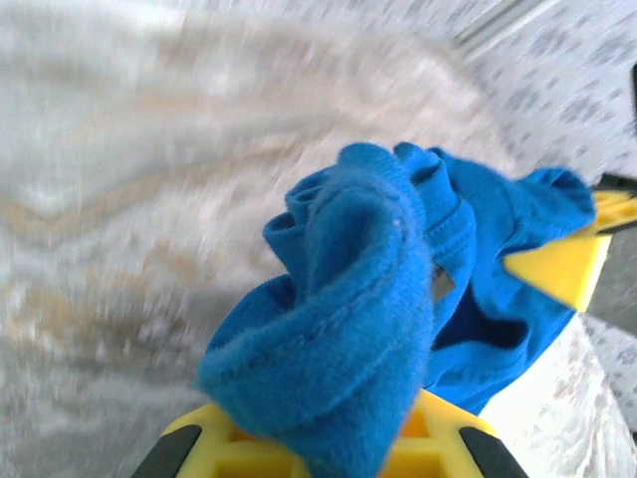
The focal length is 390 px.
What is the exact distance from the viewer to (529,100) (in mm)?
633

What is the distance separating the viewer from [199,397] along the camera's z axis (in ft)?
0.726

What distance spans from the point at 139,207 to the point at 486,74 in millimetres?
641

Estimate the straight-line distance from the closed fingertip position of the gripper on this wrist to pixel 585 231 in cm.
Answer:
13.1

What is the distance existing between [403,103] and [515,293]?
0.333m

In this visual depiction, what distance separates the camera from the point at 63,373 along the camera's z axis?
185 mm

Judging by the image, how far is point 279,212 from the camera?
0.962 ft

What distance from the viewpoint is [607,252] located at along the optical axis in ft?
0.506

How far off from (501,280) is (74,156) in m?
0.230

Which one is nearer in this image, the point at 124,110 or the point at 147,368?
the point at 147,368

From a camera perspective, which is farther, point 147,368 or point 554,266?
point 147,368

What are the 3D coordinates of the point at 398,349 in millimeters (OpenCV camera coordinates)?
(12, 17, 61)

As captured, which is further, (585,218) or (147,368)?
(147,368)

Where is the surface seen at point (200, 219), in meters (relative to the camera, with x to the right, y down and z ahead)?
(-0.079, -0.013, 0.252)

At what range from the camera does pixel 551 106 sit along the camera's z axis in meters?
0.614

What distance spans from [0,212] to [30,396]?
3.47 inches

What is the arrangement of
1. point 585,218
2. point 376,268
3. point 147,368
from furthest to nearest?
point 147,368 → point 585,218 → point 376,268

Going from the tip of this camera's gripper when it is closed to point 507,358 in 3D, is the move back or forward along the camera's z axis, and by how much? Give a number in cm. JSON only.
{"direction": "forward", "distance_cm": 6.7}

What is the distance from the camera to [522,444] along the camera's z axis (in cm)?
41.1

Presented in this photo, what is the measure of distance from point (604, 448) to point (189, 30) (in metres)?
0.705

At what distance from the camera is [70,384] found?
0.607 ft

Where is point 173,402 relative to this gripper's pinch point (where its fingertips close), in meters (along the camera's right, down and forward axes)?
(-0.083, 0.054, 0.119)

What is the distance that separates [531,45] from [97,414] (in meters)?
0.722

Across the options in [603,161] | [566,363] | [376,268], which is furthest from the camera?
[603,161]

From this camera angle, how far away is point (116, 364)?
0.655 feet

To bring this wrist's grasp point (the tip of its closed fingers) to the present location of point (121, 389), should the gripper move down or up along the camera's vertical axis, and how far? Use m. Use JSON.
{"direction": "down", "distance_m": 0.042}

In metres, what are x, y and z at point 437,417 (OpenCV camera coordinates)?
(0.019, 0.030, 0.066)
